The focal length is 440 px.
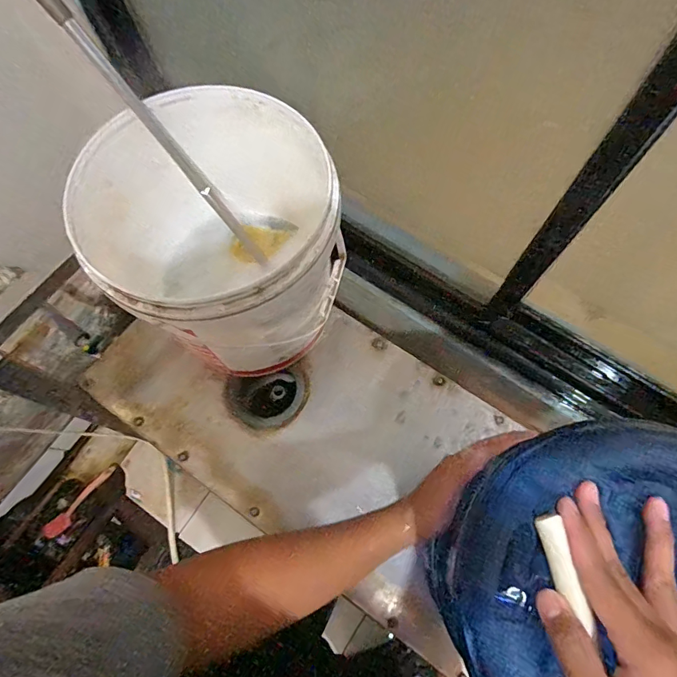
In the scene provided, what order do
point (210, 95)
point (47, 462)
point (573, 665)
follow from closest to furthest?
point (573, 665) < point (210, 95) < point (47, 462)

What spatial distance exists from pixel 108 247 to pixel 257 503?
428 mm

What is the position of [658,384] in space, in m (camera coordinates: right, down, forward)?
(0.462, 0.067, 0.622)

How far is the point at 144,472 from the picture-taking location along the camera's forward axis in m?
1.34

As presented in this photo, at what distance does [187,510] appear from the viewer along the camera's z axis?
1323mm

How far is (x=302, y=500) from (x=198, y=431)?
0.20 m

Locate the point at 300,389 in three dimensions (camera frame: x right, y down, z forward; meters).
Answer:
(-0.063, 0.085, 0.733)

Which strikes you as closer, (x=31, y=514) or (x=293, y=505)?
(x=293, y=505)

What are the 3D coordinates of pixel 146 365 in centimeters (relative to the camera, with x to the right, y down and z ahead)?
(-32.2, 4.6, 74.8)

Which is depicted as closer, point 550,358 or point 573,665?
point 573,665

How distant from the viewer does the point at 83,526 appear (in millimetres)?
1410

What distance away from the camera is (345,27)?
2.568 feet

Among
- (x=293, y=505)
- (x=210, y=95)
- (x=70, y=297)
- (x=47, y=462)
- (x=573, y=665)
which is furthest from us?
(x=47, y=462)

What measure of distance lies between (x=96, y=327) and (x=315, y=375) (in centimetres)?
76.5

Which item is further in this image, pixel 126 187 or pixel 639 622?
pixel 126 187

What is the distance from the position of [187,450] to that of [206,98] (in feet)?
1.65

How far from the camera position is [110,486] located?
1.42 metres

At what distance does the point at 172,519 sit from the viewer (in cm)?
130.8

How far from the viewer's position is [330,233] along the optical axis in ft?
1.69

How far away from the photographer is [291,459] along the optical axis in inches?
27.58

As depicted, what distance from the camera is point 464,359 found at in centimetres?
72.4

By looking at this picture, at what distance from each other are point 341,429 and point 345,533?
0.26 meters

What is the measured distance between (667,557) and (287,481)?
1.684ft
